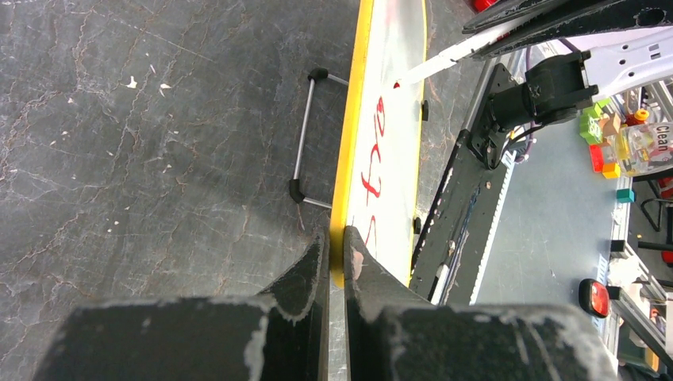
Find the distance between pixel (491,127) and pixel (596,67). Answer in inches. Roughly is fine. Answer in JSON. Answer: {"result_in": 6}
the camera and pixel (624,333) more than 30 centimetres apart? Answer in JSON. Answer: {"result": true}
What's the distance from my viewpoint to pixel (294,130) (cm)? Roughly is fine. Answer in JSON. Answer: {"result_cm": 37}
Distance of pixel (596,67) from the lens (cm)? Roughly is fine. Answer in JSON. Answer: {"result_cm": 44}
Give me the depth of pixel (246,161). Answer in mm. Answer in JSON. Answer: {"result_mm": 334}
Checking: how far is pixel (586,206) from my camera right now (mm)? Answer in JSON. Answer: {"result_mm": 726}
